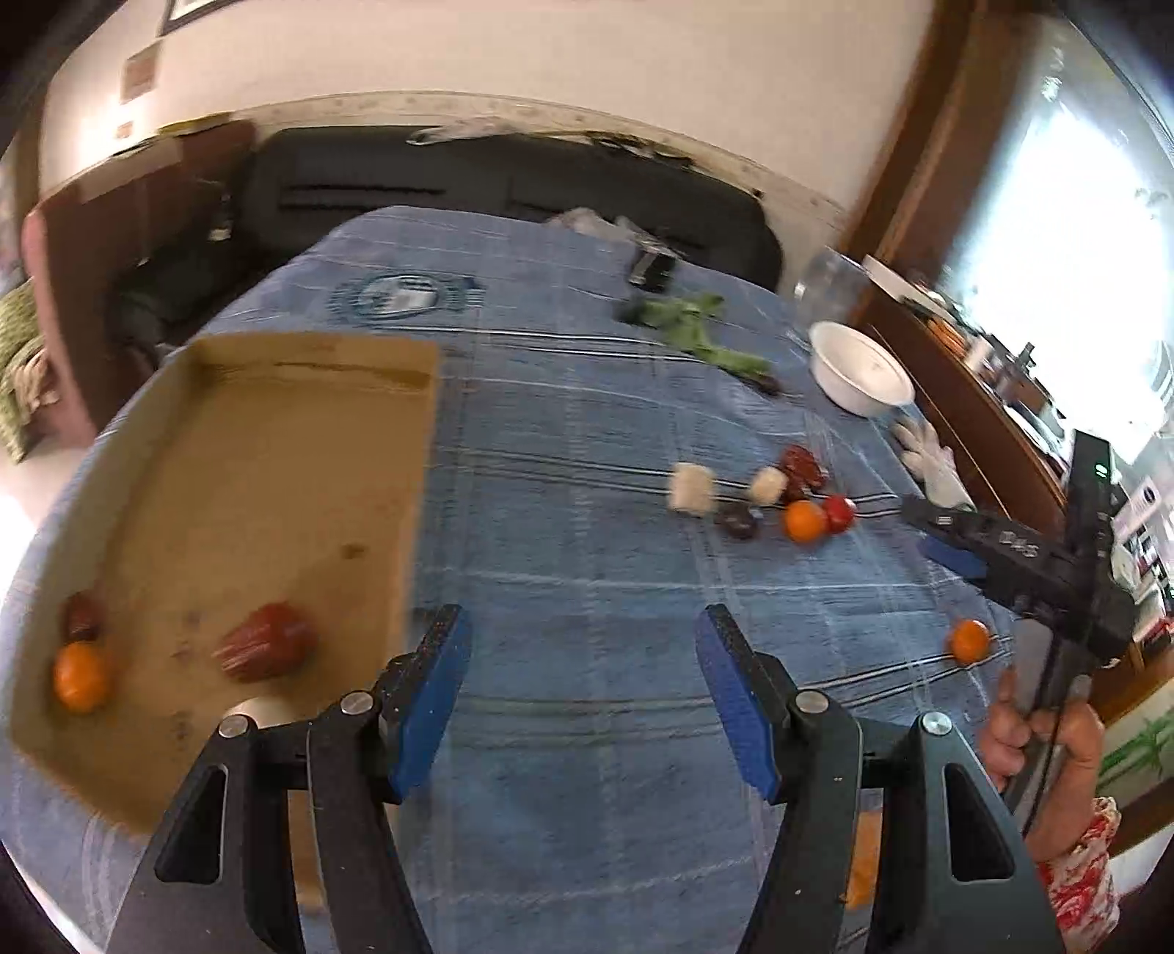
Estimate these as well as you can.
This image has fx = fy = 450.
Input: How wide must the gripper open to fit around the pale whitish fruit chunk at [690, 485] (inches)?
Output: 1.1
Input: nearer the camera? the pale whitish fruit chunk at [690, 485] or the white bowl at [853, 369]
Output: pale whitish fruit chunk
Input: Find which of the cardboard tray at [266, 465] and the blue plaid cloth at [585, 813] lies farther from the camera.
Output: cardboard tray
